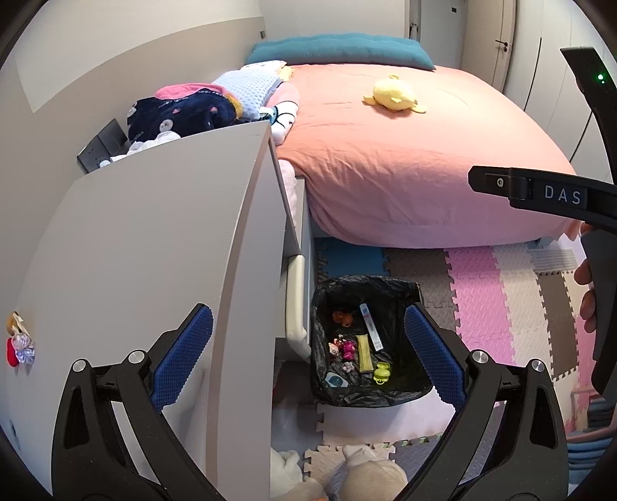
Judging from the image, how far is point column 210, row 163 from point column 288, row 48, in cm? approximately 168.4 centimetres
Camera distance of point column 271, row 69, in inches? approximately 42.0 inches
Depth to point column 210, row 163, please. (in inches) approximately 9.4 inches
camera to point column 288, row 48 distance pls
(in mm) approximately 1270 millimetres
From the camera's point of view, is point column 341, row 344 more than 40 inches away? no
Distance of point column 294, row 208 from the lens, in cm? approximately 60.0 centimetres
